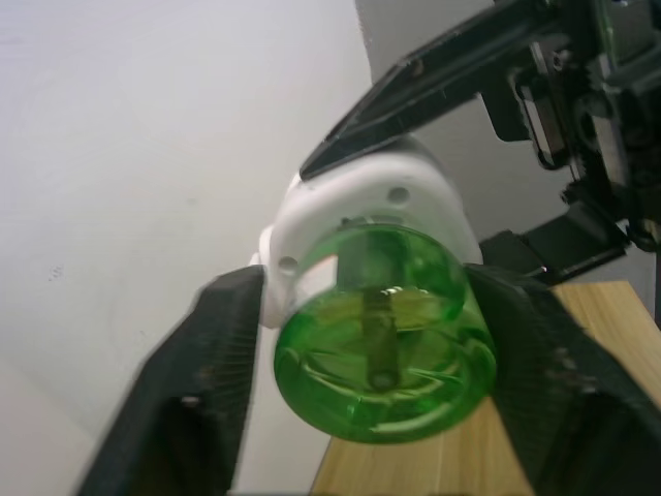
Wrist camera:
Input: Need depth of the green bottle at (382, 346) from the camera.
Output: 0.079 m
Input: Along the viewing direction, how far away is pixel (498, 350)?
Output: 0.080 m
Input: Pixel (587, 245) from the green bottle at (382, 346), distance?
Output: 0.081 m
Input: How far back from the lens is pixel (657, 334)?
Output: 0.375 m
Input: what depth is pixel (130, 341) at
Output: 0.213 m
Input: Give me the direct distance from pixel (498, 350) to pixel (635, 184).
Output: 0.057 m
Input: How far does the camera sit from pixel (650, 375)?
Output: 0.336 m
